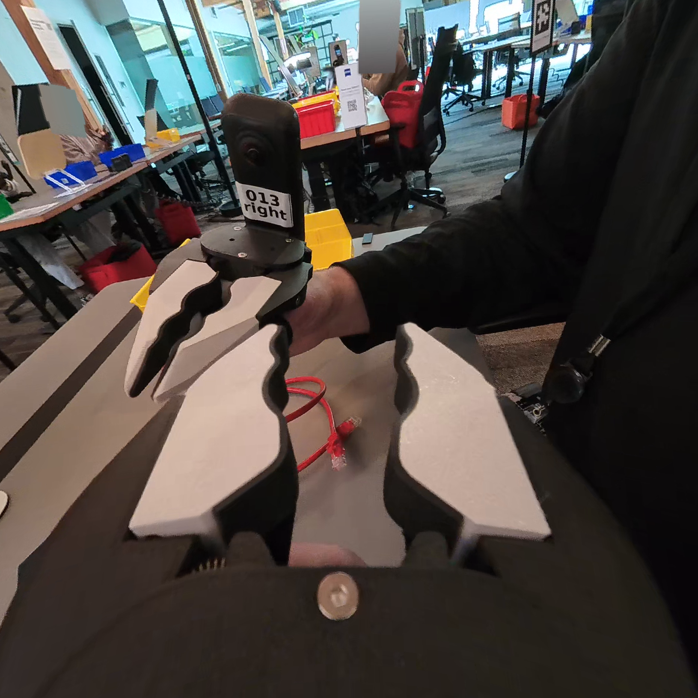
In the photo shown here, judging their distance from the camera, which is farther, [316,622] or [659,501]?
[659,501]

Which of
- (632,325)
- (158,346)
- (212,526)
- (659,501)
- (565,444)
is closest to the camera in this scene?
(212,526)

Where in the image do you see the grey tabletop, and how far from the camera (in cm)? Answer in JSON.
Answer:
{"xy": [357, 372], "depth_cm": 42.2}

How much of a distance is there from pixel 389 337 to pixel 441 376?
26.2 cm

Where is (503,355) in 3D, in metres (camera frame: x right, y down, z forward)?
(0.635, 0.027, 1.425)

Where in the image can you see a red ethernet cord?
(332, 435)

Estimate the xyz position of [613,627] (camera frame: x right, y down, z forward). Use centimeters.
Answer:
(3.8, 4.0, 4.9)

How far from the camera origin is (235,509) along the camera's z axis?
6.3 centimetres

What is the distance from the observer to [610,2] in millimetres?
1744

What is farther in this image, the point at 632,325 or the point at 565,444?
the point at 565,444

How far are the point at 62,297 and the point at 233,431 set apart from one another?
9.243 feet

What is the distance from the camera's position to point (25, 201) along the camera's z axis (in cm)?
232.6

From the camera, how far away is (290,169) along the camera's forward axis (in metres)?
0.218

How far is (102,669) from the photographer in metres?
0.041

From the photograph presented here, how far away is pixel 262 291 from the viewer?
0.206 meters

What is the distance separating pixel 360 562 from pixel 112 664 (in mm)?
252

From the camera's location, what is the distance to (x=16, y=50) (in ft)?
16.080

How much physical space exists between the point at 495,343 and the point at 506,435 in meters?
1.521

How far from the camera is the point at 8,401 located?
0.517m
